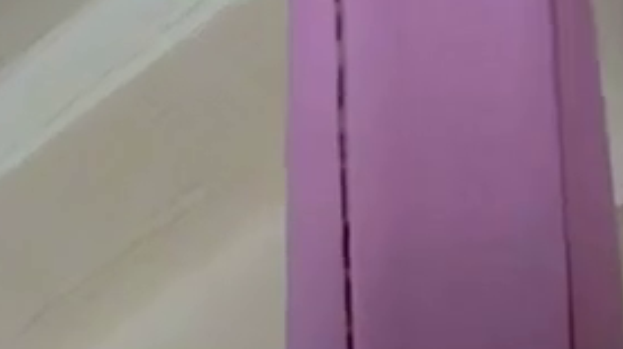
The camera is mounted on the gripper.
(1) How far back from the lens is the spot at pixel (x=180, y=173)?
Solution: about 0.130 m
(2) The spot at pixel (x=108, y=323) from the spot at pixel (x=240, y=287), distance?
Solution: about 0.023 m
(3) Which is closer: the spot at pixel (x=453, y=300), the spot at pixel (x=110, y=41)?
Solution: the spot at pixel (x=453, y=300)
(4) Compute the depth of the spot at pixel (x=514, y=274) in camera coordinates.
Solution: about 0.068 m
(5) Guess how far the spot at pixel (x=240, y=287) is from the lens.
Solution: about 0.121 m
(6) Give the 3D distance separating the spot at pixel (x=514, y=274) and the spot at pixel (x=180, y=173).
Solution: about 0.075 m
